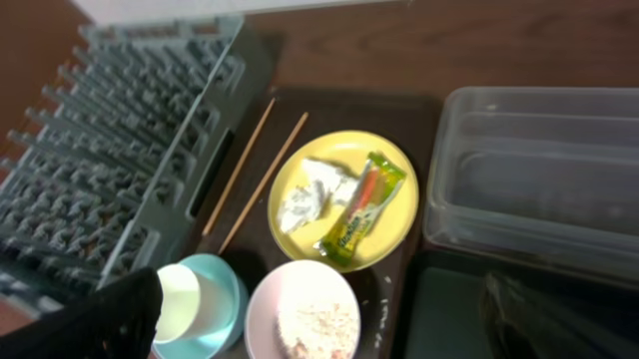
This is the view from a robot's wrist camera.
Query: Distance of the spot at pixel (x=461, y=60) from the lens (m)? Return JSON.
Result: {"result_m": 0.455}
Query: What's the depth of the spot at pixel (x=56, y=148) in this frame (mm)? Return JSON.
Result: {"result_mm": 641}
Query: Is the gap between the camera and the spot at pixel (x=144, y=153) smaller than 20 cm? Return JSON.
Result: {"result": false}
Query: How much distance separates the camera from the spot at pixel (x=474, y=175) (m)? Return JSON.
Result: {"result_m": 0.368}
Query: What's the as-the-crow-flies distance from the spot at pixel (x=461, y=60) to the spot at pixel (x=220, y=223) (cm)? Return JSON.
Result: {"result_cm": 41.3}
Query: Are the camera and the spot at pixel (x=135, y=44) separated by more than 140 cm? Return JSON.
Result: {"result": false}
